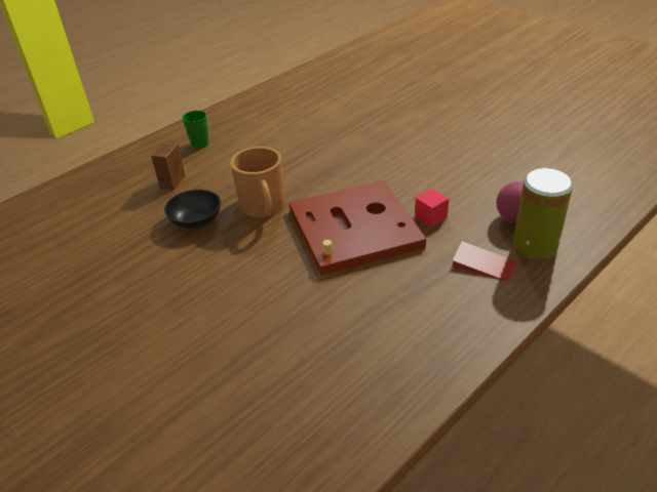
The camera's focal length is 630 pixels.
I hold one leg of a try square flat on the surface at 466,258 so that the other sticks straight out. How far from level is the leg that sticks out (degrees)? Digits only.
82
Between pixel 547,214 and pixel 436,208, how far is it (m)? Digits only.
0.18
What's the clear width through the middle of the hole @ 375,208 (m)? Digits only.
0.03
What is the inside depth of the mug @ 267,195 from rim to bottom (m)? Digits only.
0.08
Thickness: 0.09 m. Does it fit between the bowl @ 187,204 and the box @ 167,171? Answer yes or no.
No
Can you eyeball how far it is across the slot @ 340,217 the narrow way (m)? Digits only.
0.02
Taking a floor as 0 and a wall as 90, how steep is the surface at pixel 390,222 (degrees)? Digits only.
0
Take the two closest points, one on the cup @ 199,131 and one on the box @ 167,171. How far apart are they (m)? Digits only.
0.09
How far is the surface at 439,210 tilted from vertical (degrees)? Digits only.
1
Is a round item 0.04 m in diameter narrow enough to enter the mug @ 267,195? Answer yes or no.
Yes
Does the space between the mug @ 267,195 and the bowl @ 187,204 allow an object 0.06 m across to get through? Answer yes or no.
No
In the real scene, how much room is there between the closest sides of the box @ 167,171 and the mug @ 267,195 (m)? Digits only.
0.13
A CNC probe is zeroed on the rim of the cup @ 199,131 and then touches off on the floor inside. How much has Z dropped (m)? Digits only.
0.06
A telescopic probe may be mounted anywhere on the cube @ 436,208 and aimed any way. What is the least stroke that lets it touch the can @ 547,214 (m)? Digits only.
0.11
